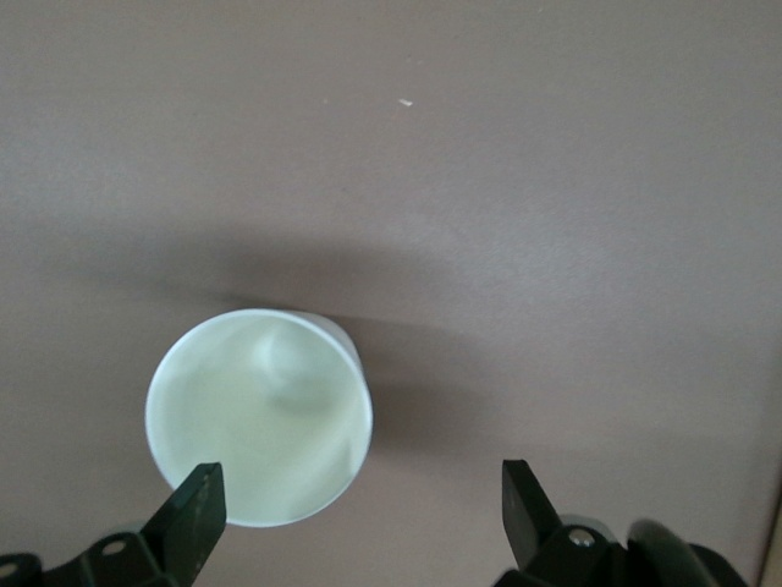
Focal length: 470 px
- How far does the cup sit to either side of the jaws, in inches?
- 2.3 inches to the left.
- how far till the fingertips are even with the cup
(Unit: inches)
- 3.1 inches.
